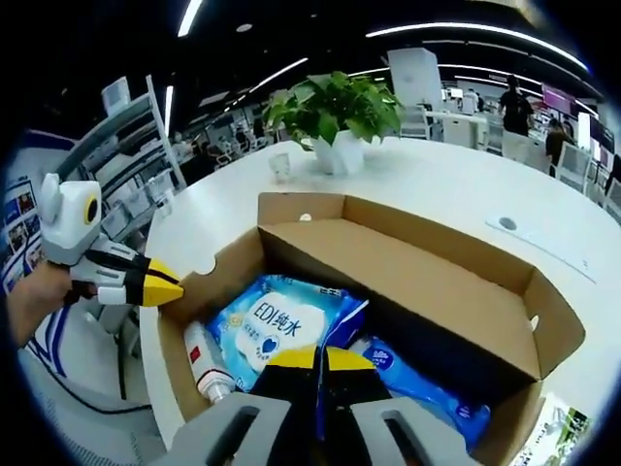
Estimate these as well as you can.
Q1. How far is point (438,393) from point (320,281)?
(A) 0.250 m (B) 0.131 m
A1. B

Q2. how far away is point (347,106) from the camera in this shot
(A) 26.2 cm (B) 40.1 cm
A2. B

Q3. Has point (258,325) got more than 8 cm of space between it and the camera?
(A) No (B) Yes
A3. B

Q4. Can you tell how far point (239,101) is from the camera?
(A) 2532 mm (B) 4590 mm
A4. B

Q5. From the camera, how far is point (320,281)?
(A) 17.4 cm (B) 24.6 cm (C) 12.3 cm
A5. A

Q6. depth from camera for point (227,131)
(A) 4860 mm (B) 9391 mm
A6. A

